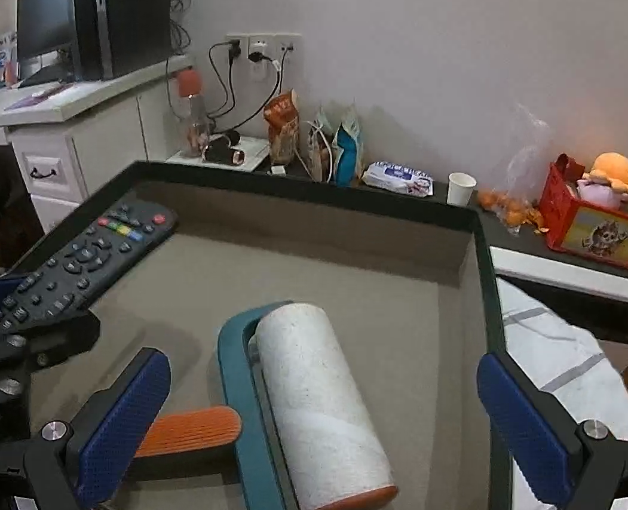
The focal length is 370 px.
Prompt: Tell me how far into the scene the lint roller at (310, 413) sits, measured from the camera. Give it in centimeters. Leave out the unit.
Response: 13.9

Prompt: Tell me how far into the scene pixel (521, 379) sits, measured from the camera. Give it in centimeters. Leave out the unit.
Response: 8.4

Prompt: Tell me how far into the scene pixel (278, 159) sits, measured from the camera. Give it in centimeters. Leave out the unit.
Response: 104.5

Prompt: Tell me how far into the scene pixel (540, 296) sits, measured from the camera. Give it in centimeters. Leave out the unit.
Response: 74.7

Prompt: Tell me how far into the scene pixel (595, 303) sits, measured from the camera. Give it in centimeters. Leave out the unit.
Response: 71.1

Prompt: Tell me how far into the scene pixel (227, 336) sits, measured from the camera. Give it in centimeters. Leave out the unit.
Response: 18.7

